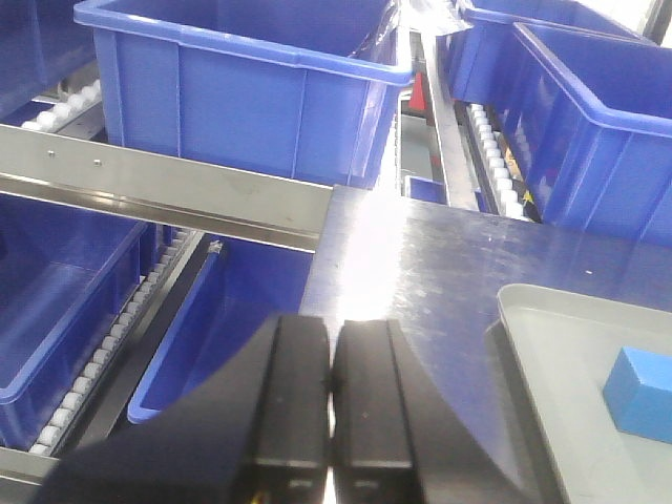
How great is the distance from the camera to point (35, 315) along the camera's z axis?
1134 millimetres

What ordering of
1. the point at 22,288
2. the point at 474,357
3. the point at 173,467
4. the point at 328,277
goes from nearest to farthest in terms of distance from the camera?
the point at 173,467
the point at 474,357
the point at 328,277
the point at 22,288

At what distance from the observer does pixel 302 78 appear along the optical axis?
1.747 feet

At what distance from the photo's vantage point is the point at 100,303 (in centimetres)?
105.7

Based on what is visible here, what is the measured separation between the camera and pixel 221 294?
1180mm

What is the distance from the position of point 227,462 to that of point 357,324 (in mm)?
54

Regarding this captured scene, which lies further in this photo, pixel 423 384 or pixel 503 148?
pixel 503 148

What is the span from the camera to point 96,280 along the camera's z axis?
101.9 centimetres

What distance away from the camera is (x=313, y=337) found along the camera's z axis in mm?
111

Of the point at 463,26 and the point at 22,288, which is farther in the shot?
the point at 22,288

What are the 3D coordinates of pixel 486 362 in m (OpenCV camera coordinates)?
(0.106, 0.089, 0.345)

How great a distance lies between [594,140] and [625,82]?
1.525 feet

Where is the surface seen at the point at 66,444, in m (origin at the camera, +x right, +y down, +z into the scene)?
(-0.472, 0.397, 0.954)

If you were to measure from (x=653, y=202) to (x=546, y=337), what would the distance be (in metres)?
0.305

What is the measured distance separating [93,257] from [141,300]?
0.522 ft

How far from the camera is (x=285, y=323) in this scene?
0.115m

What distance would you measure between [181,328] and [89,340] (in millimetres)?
258

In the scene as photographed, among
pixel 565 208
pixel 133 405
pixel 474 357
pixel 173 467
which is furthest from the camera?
pixel 133 405

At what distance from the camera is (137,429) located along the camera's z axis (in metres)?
0.071

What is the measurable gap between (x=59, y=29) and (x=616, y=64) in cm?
87.7

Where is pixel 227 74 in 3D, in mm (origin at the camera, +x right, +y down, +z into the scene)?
(-103, -161, 546)

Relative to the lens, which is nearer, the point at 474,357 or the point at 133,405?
the point at 474,357

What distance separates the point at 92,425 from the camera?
38.14 inches
